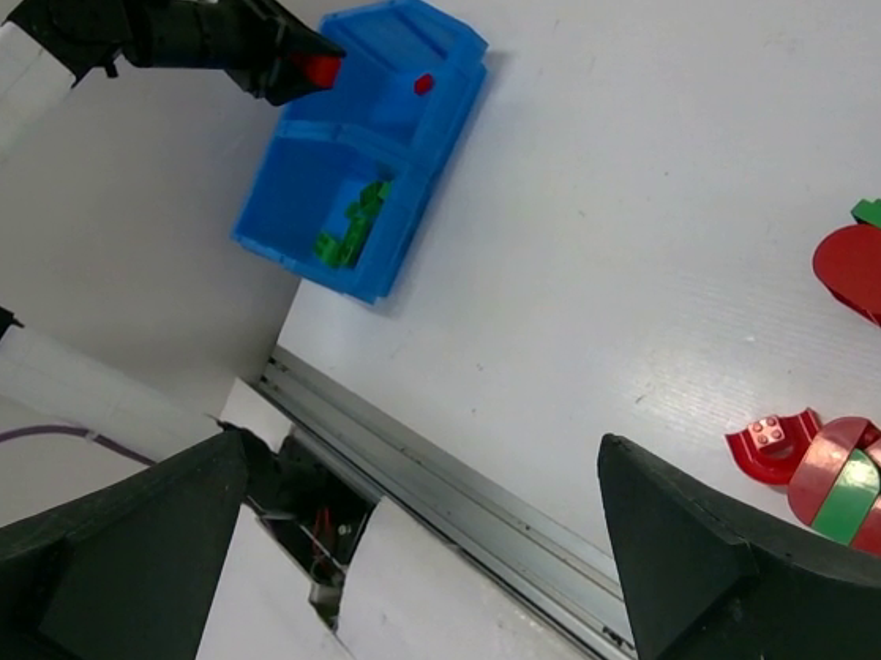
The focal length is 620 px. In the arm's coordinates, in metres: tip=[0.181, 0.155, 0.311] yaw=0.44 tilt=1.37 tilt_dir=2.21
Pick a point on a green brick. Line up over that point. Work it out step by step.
Green brick: at (848, 502)
Spot straight below the gripper: (813, 555)
Offset right in the picture ≈ 0.031 m
Offset up in the picture ≈ 0.021 m
Picture right, in the arm's axes = (cos(yaw), sin(yaw)) = (cos(0.44), sin(0.44)) = (0.905, 0.426)
Picture up, in the arm's axes = (-sin(yaw), cos(yaw)) = (-0.426, 0.905)
Move = offset right * picture right + offset up * picture up = 0.031 * (0.905, 0.426) + 0.021 * (-0.426, 0.905) = (0.019, 0.032) m
Goal = tip + move = (0.181, 0.155) + (0.019, 0.032) = (0.200, 0.187) m
Length of the move = sqrt(0.019^2 + 0.032^2) = 0.037 m
Lined up before the move (within 0.02 m)? 0.037 >= 0.02, so no
